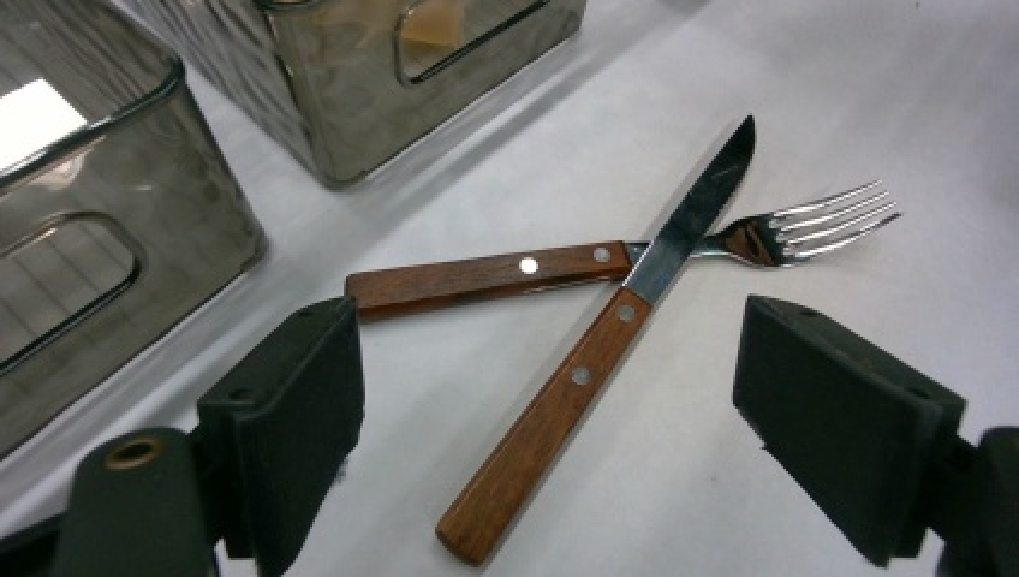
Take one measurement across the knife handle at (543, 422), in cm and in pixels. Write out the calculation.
True size ≈ 1.5 cm
Edge pixels: (525, 408), (565, 439)
Size in the image = √((565 - 525)² + (439 - 408)²) = 51 px
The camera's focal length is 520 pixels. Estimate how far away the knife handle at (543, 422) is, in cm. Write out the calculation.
Depth = focal length · true size / size in the image = 520 · 1.5 / 51 = 15.3 cm
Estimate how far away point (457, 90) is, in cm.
20.6
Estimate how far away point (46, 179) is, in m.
0.106
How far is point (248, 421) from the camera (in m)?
0.062
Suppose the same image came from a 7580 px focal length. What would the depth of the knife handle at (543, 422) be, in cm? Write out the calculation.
Depth = focal length · true size / size in the image = 7580 · 1.5 / 51 = 222.9 cm
